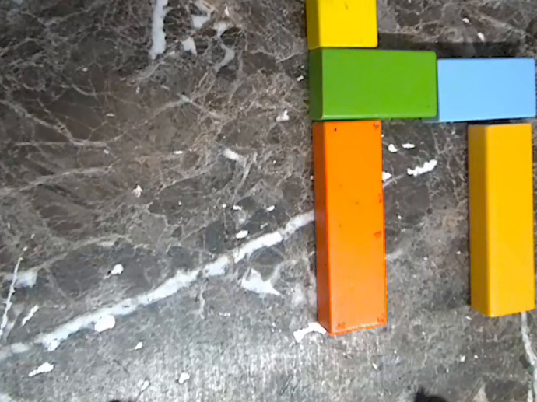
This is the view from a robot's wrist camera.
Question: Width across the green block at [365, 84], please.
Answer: About 29 millimetres

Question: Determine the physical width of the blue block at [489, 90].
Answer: About 28 millimetres

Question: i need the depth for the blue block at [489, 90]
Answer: About 261 millimetres

